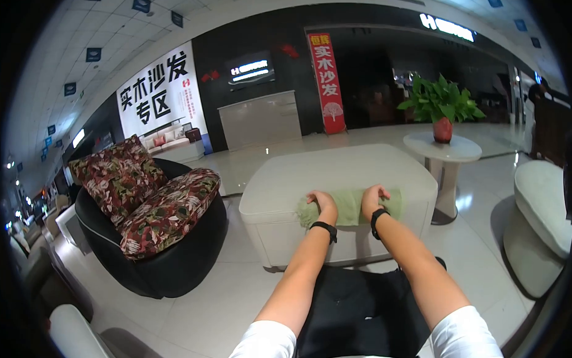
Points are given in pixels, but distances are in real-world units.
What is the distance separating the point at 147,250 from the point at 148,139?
6.256m

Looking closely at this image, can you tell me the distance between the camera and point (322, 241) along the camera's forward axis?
0.402 m

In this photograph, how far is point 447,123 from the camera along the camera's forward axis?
2.524 feet

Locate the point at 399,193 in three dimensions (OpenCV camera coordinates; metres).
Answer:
(0.397, 0.052, 0.578)

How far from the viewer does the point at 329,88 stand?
340.1 centimetres

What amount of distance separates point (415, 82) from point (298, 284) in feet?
4.192

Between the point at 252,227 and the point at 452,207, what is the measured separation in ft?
3.908

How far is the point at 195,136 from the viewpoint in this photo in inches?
171.77

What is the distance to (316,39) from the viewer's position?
3089 mm

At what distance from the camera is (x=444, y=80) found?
2.231 feet

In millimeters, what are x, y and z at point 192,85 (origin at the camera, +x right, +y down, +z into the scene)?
(-2453, -2434, 4061)

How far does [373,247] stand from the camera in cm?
67.9

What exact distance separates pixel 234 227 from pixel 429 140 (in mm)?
1438

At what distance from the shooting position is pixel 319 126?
3597 mm

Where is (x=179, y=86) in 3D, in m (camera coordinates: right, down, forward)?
(-2.836, -2.421, 3.993)

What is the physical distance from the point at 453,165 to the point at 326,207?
3.242 ft

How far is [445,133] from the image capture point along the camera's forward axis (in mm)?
795
